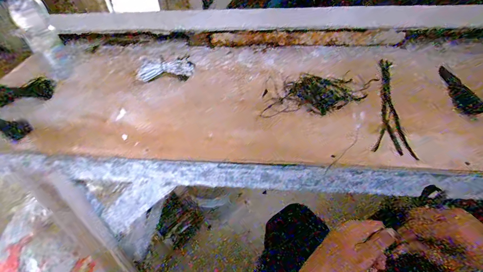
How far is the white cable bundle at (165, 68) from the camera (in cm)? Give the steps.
Edges: (137, 70), (194, 68)
Real size ≈ 14.3 cm
Apparent size = sqrt((194 - 137)^2 + (70 - 68)^2) = 57 px
Focal length ≈ 280 px
Depth = focal length * real size / apparent size = 280 * 14.3 / 57 = 70.2 cm
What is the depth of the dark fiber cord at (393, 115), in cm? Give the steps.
Edges: (386, 59), (414, 159)
Real size ≈ 23.3 cm
Apparent size = sqrt((414 - 386)^2 + (159 - 59)^2) = 104 px
Depth = focal length * real size / apparent size = 280 * 23.3 / 104 = 62.7 cm
